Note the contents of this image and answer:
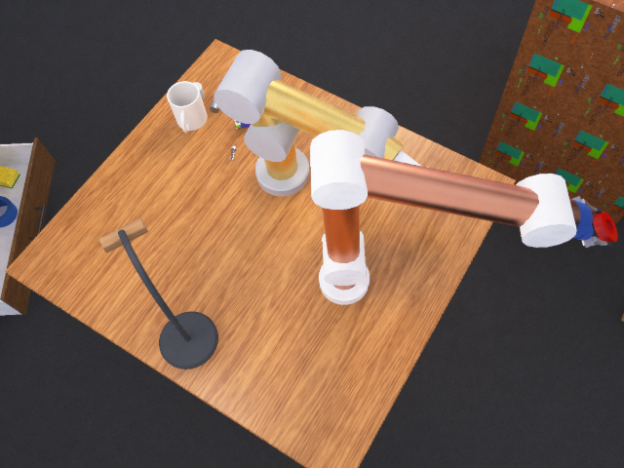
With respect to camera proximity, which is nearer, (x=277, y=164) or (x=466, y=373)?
(x=277, y=164)

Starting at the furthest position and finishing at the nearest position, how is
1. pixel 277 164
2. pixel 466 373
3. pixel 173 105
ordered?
pixel 466 373
pixel 173 105
pixel 277 164

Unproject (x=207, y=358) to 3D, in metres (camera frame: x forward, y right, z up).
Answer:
(1.371, -0.234, -0.278)

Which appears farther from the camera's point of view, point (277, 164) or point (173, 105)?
point (173, 105)

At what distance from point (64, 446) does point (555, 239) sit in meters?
1.765

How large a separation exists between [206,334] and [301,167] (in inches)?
19.00

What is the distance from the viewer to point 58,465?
2.047 meters

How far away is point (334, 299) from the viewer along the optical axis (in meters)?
1.403

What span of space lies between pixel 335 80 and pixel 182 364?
1.702 meters

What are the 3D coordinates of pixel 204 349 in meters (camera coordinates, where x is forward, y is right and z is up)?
(1.377, -0.241, -0.259)

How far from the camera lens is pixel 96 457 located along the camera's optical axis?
205.1cm

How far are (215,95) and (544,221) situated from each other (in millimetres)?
706

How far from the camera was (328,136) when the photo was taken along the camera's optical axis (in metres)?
0.986

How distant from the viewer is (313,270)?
57.76 inches

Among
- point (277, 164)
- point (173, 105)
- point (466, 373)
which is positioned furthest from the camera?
point (466, 373)

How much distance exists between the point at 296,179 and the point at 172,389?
1006 mm

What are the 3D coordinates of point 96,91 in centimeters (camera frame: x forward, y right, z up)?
(274.3, -95.6, 63.4)

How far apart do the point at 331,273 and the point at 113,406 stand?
1.225 meters

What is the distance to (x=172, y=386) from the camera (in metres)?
2.141

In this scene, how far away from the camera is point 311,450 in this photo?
4.216 feet

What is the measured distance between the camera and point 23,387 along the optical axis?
2.169m

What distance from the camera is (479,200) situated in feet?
3.279
